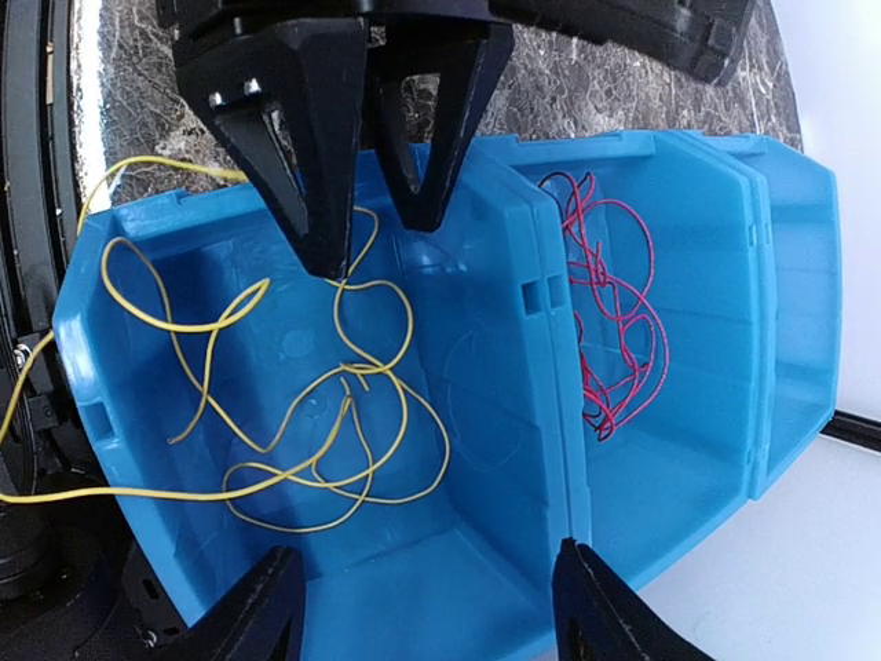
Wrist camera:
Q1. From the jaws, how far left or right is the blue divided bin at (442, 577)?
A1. right: 0.7 centimeters

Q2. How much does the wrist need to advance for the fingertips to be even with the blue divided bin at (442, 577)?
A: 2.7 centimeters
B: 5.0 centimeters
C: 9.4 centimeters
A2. C: 9.4 centimeters

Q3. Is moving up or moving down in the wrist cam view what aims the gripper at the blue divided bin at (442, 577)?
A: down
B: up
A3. A: down

